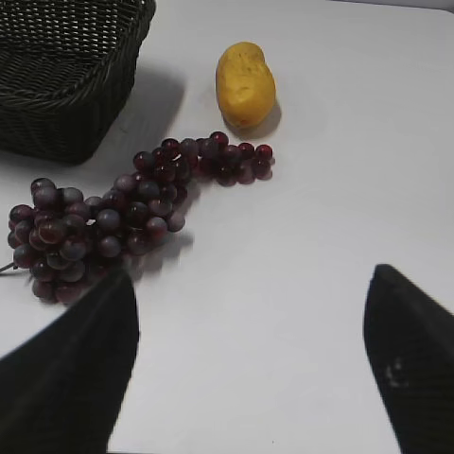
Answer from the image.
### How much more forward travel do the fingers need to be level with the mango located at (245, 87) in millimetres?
369mm

